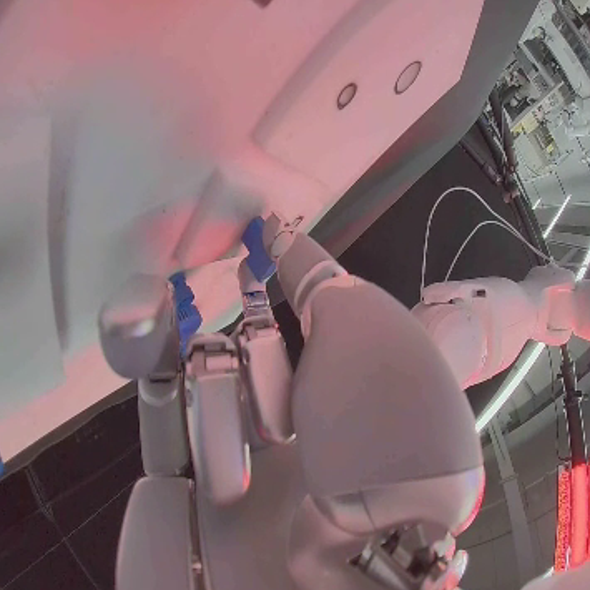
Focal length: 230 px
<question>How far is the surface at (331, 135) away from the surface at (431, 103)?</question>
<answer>13.9 cm.</answer>
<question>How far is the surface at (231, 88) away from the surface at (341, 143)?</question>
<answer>8.5 cm.</answer>
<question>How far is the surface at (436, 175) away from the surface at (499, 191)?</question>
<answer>20.8 cm.</answer>
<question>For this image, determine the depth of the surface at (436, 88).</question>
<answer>13.7 cm.</answer>
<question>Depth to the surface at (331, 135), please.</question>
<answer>11.4 cm.</answer>
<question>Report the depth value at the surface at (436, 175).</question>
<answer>51.2 cm.</answer>
